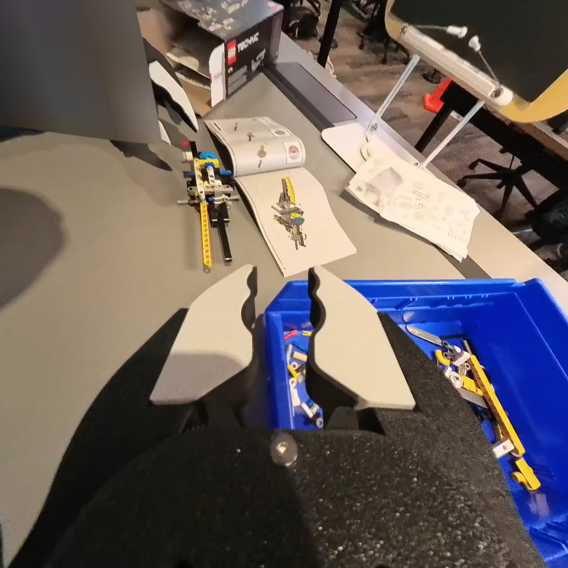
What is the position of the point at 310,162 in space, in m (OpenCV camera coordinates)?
(0.049, -0.226, 0.443)

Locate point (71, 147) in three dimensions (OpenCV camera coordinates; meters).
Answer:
(-0.315, -0.202, 0.353)

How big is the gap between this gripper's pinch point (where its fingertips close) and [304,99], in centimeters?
57.9

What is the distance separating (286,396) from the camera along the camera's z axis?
0.671ft

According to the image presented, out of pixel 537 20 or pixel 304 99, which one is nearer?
pixel 537 20

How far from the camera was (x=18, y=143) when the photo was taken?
33.8 cm

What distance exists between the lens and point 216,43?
48.2 cm

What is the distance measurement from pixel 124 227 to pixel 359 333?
33.5cm

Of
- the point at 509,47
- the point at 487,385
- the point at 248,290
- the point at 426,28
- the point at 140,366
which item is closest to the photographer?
the point at 140,366

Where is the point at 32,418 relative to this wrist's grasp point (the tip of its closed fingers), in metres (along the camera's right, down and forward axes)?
(-0.216, 0.124, 0.060)

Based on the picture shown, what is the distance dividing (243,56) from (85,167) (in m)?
0.374

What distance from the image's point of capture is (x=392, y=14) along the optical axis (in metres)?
0.410

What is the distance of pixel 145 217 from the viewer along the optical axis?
0.321 meters

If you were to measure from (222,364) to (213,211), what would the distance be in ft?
0.967

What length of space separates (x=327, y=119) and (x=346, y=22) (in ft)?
15.373

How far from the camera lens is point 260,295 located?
0.984ft

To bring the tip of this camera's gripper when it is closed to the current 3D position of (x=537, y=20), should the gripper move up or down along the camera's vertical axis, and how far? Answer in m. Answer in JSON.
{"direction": "up", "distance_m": 0.322}

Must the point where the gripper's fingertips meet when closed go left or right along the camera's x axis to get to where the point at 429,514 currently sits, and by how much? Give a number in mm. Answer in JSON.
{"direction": "right", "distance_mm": 26}

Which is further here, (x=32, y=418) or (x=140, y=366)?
(x=32, y=418)

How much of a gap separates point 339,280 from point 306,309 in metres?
0.129

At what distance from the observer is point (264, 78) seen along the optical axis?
1.827ft

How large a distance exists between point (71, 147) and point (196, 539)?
49.8 cm

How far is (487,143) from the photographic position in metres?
2.507

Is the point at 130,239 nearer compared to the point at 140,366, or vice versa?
the point at 140,366

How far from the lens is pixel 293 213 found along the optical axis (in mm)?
363

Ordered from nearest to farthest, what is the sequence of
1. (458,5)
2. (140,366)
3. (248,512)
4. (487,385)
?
1. (248,512)
2. (140,366)
3. (487,385)
4. (458,5)

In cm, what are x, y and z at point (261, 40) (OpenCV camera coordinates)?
(-4.9, -51.6, 50.5)
